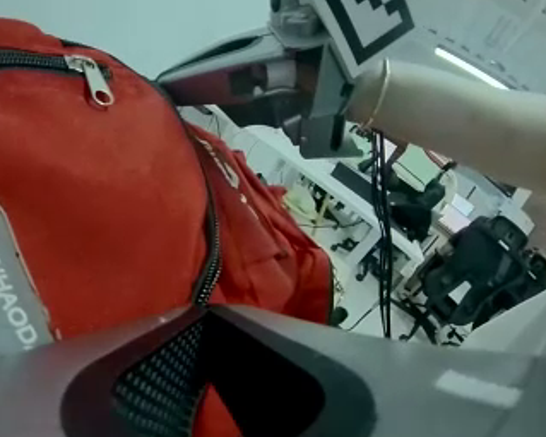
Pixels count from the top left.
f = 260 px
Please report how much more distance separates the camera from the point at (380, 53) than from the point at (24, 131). around 81 millimeters
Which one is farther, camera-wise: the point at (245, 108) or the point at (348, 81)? the point at (245, 108)
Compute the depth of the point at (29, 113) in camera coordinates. around 82 millimeters
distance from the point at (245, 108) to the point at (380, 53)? around 115 millimeters
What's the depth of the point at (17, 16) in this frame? around 333 millimeters
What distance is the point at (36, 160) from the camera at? around 81 millimeters
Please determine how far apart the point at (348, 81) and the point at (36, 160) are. around 198 millimeters
